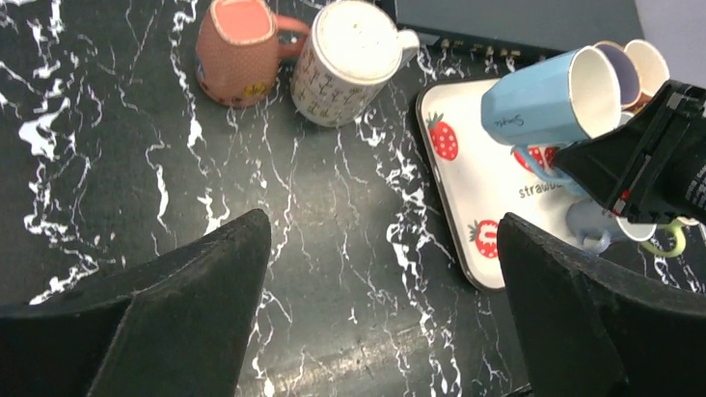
Would taping a card over the right half of the image leave the tray at column 488, row 185 mostly uncovered?
no
Pushing it away from the image centre, which direction does the tray at column 488, row 185 go: right or left?
right
Of the gripper's right or left sides in the wrist camera view, which one has the blue mug at column 551, row 105?
right
